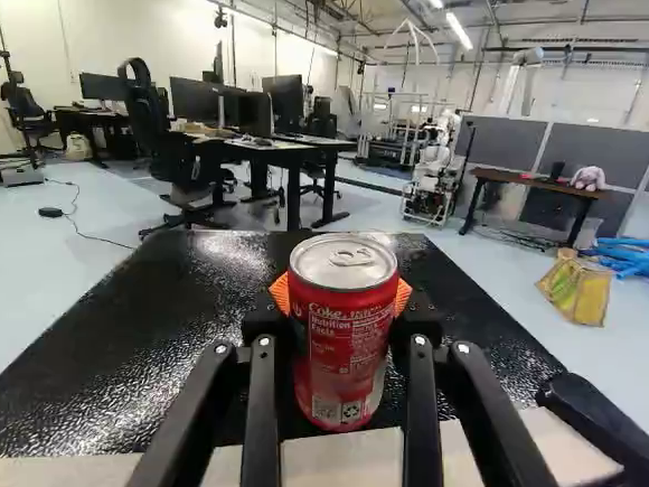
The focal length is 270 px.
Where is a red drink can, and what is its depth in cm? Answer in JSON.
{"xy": [344, 345], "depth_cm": 12.9}
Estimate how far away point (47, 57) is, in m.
3.860
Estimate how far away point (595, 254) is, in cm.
256.2
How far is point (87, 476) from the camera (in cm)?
14.6
